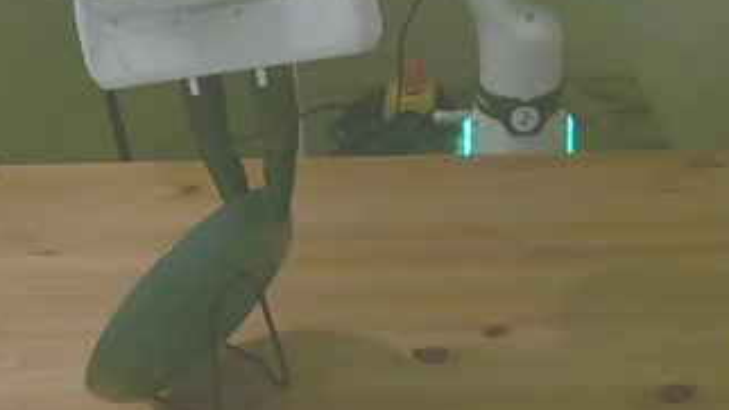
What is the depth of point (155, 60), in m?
0.559
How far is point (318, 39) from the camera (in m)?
0.514
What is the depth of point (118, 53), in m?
0.568
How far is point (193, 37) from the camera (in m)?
0.544
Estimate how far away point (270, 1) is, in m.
0.519
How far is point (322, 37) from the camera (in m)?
0.513
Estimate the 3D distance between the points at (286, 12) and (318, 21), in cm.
2.1
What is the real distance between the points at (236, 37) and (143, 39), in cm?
6.7
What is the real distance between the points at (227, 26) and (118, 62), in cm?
8.6
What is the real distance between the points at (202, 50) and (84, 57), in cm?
8.9
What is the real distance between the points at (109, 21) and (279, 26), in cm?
12.2
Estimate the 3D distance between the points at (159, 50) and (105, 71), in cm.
4.6
